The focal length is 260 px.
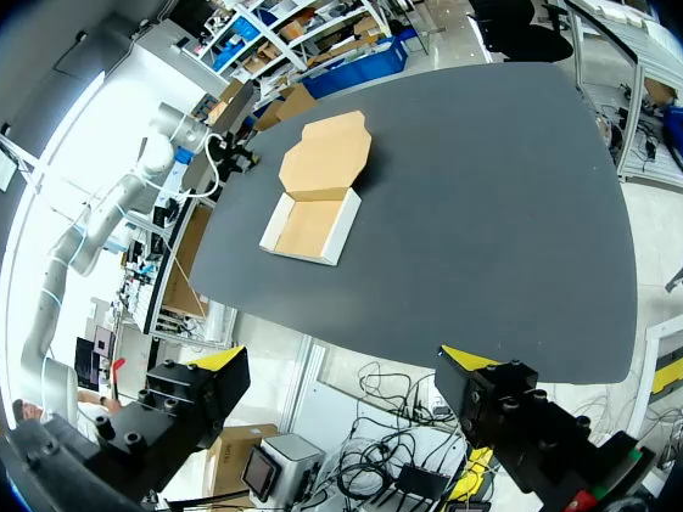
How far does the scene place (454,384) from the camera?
3.49 inches

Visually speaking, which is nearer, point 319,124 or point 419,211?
point 419,211

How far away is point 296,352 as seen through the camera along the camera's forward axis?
55.28 inches

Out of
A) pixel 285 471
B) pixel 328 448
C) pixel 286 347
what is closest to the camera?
pixel 285 471

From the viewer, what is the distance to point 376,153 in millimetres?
517

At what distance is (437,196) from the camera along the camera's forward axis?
0.395m

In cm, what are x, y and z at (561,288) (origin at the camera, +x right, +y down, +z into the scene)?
(28.1, 4.0, 23.5)

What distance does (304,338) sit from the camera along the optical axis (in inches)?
53.38

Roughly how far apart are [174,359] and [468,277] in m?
3.096

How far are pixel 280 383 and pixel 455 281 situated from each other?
1.376 meters

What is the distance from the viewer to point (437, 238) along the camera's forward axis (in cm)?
36.9

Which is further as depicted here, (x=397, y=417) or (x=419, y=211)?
(x=397, y=417)

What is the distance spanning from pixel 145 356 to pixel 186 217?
2537 millimetres

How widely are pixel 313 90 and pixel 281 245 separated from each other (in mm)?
2624

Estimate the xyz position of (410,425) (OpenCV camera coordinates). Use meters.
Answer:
(0.273, 0.665, 0.824)

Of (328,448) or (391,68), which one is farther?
(391,68)

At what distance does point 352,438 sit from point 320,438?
0.178 m

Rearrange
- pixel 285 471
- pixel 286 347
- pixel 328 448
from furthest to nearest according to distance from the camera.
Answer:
pixel 286 347, pixel 328 448, pixel 285 471

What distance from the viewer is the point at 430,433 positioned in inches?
30.04

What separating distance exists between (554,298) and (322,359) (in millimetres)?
1178

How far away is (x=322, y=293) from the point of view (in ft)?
1.488

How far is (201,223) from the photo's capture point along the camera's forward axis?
5.319 feet

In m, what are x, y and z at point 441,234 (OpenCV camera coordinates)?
(0.151, -0.034, 0.368)
